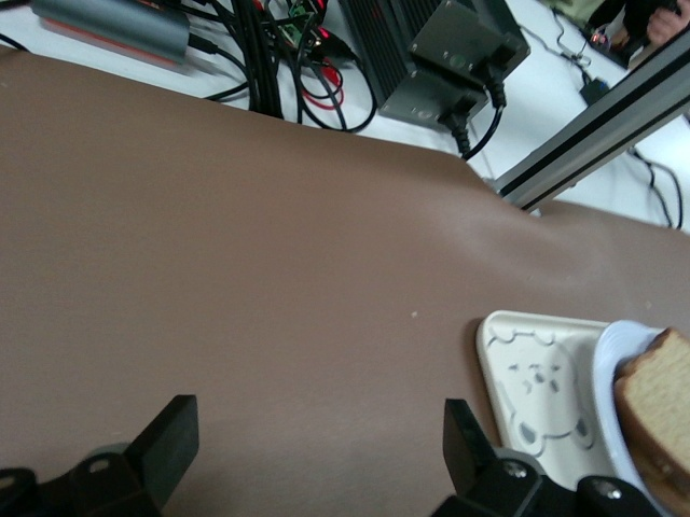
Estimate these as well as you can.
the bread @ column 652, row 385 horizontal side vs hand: right
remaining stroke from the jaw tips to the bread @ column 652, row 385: 18.0 cm
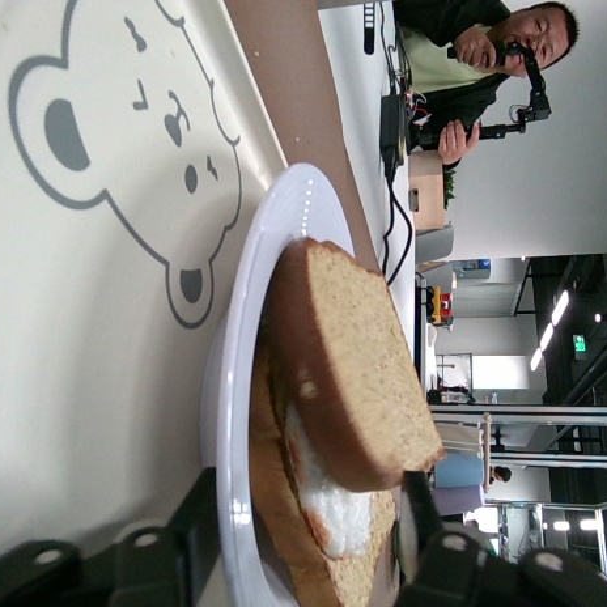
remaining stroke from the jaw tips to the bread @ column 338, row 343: 3.0 cm
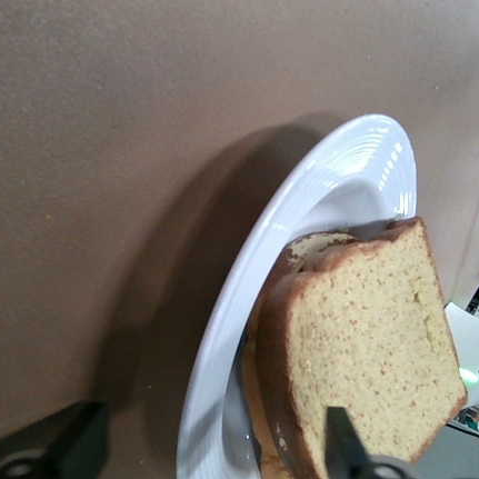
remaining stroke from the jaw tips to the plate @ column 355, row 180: 4.3 cm
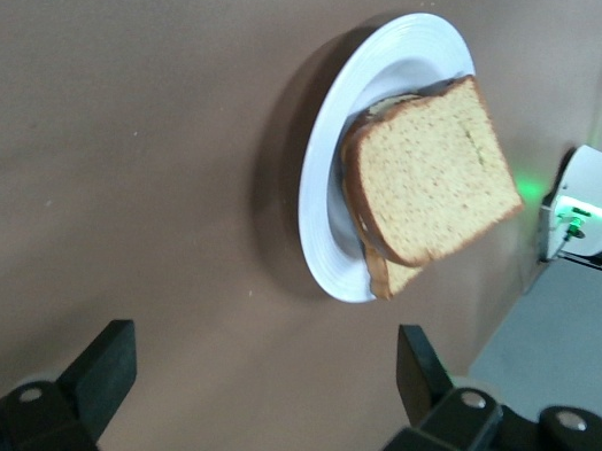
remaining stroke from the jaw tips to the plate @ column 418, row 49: 16.2 cm
